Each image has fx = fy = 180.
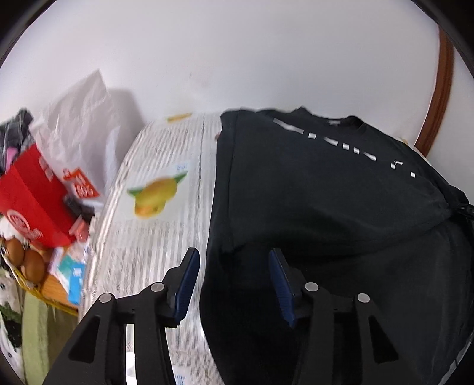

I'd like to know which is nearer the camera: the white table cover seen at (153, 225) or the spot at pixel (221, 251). the spot at pixel (221, 251)
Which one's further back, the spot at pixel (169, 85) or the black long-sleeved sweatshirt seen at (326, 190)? the spot at pixel (169, 85)
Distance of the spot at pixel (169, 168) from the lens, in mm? 239 mm
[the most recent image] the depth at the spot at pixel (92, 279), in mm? 136 mm
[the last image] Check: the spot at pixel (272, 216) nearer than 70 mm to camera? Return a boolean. false
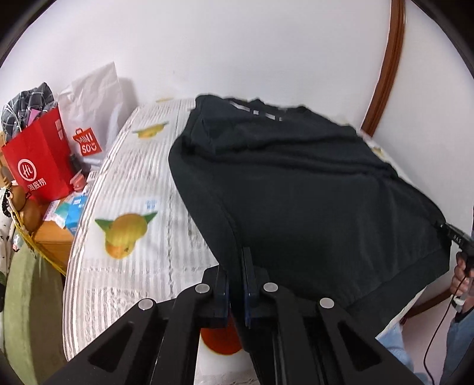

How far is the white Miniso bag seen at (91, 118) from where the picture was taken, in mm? 328 mm
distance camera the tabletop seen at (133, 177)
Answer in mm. 238 mm
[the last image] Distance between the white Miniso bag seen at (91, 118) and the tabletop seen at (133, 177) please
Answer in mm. 313 mm
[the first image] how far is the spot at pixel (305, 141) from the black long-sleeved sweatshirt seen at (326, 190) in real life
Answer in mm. 99 mm
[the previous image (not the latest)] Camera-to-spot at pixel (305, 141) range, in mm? 253 mm
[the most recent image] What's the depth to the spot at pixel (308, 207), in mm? 185 mm
